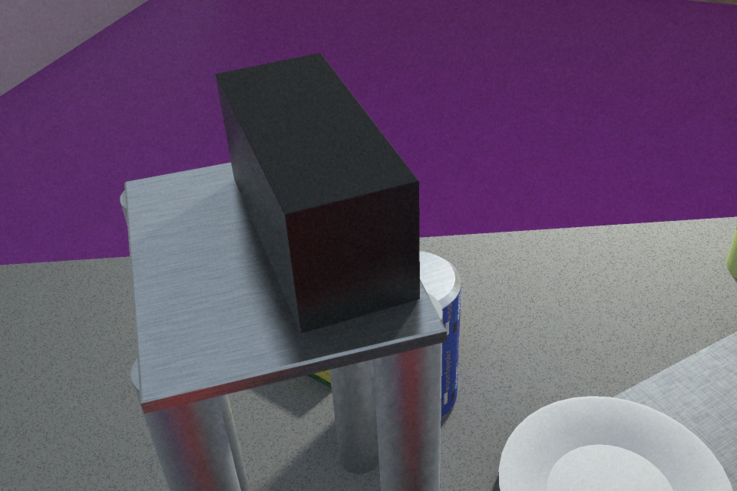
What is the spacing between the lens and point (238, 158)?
1.213 ft

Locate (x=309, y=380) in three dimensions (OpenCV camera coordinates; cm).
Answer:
(-4.7, 10.8, 64.2)

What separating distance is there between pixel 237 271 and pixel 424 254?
236mm

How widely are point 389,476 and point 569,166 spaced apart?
206.5cm

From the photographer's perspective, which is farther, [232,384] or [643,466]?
[643,466]

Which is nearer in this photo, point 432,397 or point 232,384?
point 232,384

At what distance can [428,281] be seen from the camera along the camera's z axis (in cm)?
54.4

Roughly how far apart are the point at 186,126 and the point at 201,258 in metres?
2.347

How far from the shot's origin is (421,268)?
55.6 cm

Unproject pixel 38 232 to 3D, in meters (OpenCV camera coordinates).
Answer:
(-0.909, -0.035, 2.195)

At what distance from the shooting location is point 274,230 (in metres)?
0.317

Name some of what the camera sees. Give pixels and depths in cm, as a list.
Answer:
- block [322,190]: 29.3 cm

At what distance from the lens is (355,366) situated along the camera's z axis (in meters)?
0.501

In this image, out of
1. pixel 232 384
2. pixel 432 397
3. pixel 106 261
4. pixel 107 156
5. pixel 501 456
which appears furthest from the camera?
pixel 107 156

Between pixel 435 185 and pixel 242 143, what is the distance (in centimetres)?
196.4

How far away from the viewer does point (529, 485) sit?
1.783ft

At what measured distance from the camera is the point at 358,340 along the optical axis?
12.43 inches

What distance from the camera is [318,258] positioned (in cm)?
30.0
